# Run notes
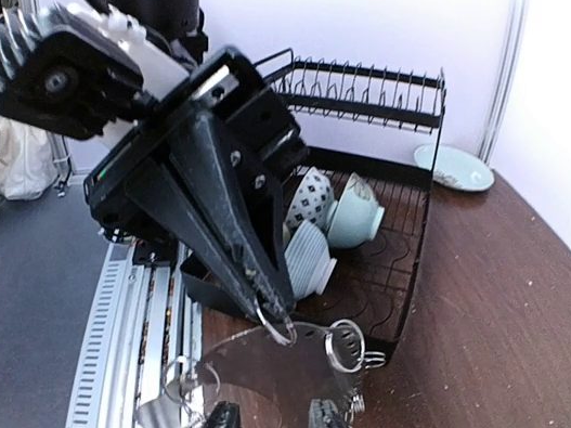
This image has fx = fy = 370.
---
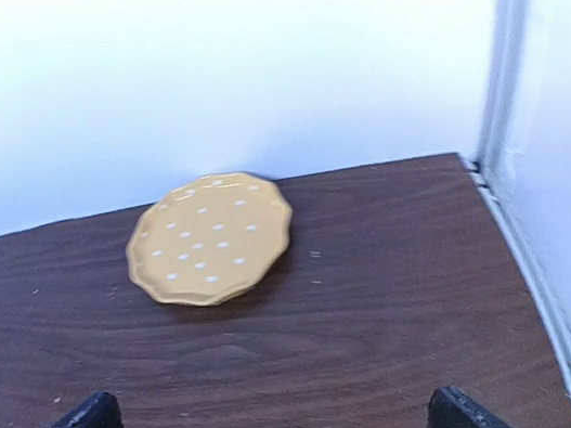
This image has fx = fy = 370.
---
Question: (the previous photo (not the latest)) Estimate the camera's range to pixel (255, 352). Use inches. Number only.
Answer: 5.1

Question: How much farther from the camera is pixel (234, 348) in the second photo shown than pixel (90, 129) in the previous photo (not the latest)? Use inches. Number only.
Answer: 8.7

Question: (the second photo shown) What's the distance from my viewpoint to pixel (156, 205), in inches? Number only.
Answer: 18.4

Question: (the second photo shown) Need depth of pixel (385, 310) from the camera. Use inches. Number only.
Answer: 13.2

